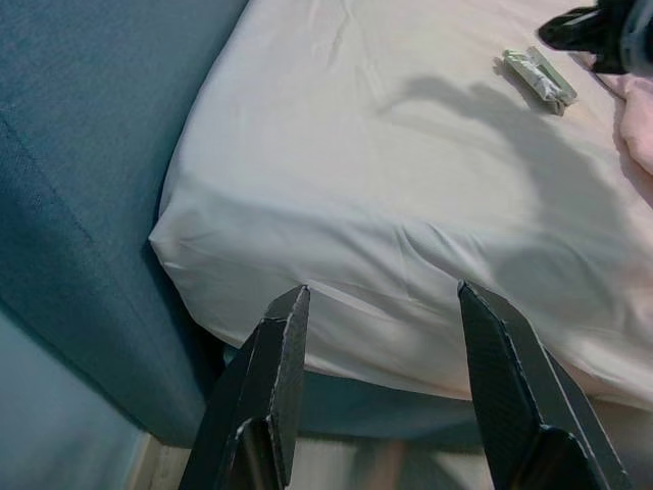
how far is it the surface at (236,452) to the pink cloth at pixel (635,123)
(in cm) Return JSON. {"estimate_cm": 52.7}
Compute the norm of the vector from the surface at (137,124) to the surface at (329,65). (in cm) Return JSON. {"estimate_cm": 25.2}
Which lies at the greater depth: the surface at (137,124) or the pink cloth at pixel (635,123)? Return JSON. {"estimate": "pink cloth at pixel (635,123)"}
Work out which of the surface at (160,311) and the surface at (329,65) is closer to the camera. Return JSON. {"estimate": "surface at (160,311)"}
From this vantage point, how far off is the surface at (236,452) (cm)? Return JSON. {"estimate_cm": 6.5}
